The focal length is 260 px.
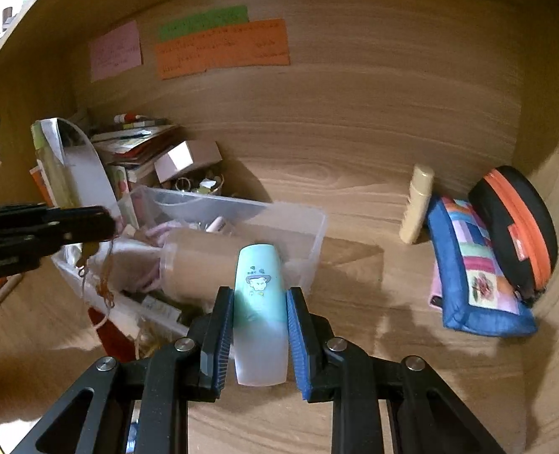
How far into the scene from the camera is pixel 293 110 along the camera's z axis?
1.026 ft

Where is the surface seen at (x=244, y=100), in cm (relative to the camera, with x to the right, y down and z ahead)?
(-4.5, -17.2, 32.1)

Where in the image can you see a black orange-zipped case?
[513, 226]

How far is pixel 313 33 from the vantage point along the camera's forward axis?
0.805ft

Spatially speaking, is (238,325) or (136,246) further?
(136,246)

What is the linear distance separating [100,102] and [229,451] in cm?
56.3

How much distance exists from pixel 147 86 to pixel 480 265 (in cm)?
50.1

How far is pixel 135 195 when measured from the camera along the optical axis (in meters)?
0.309

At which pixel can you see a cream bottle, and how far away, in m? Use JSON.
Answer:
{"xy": [414, 204], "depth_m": 0.280}

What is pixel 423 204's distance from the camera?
0.890 ft

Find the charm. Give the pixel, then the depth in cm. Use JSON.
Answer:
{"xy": [90, 250], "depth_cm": 15.0}

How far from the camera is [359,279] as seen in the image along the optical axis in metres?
0.274

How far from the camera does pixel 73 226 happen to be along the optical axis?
13.0cm

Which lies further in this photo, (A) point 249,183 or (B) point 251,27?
(A) point 249,183

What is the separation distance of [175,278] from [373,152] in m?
0.275

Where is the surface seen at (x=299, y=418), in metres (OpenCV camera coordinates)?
(0.019, 0.144, 0.159)

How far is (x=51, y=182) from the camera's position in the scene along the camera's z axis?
300 mm

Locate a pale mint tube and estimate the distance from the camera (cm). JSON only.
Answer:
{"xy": [259, 280], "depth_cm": 11.9}

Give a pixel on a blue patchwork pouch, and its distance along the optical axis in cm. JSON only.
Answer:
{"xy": [471, 276], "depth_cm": 18.3}

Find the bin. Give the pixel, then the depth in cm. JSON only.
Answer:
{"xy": [303, 221], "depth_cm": 26.2}

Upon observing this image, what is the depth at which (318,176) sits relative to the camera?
35.5 cm

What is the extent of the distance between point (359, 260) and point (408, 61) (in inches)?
9.77

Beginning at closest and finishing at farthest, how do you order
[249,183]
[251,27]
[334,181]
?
[251,27], [334,181], [249,183]
